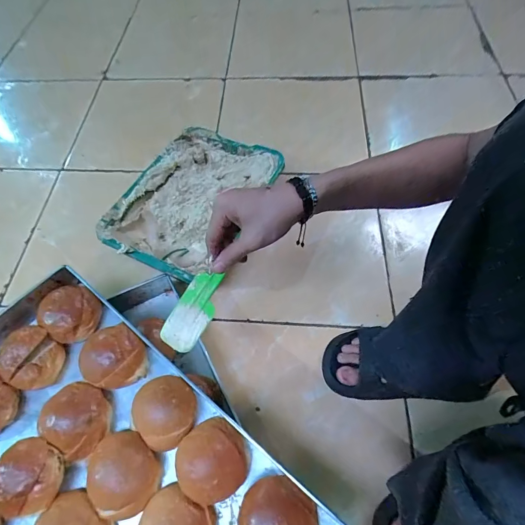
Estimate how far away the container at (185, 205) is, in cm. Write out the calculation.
Opposite edges: (97, 236), (283, 157)
Physical size ≈ 44.2 cm
Size in pixels = √((283 − 97)² + (236 − 157)²) = 202 px
Focal length ≈ 330 px
Distance from the camera = focal length × physical size / size in pixels = 330 × 44.2 / 202 = 72.2 cm
